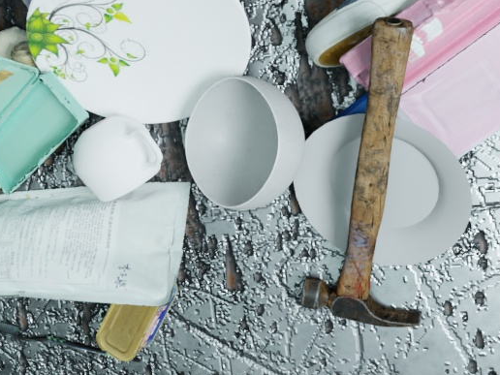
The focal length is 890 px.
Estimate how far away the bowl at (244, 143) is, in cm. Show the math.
Edges: (244, 76), (244, 210)
Physical size ≈ 13.8 cm
Size in pixels = 210 − 76 = 134 px
Distance from the camera = focal length × physical size ÷ size in pixels = 890 × 13.8 ÷ 134 = 91.7 cm
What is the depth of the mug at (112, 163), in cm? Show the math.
Edges: (79, 178), (149, 132)
Physical size ≈ 8.9 cm
Size in pixels = √((149 − 79)² + (178 − 132)²) = 84 px
Distance from the camera = focal length × physical size ÷ size in pixels = 890 × 8.9 ÷ 84 = 94.3 cm
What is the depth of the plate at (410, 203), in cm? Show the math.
Edges: (294, 189), (470, 189)
Physical size ≈ 17.4 cm
Size in pixels = 470 − 294 = 176 px
Distance from the camera = focal length × physical size ÷ size in pixels = 890 × 17.4 ÷ 176 = 88.0 cm
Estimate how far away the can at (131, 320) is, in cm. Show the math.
Edges: (173, 287), (131, 360)
Physical size ≈ 9.4 cm
Size in pixels = √((173 − 131)² + (360 − 287)²) = 84 px
Distance from the camera = focal length × physical size ÷ size in pixels = 890 × 9.4 ÷ 84 = 99.6 cm
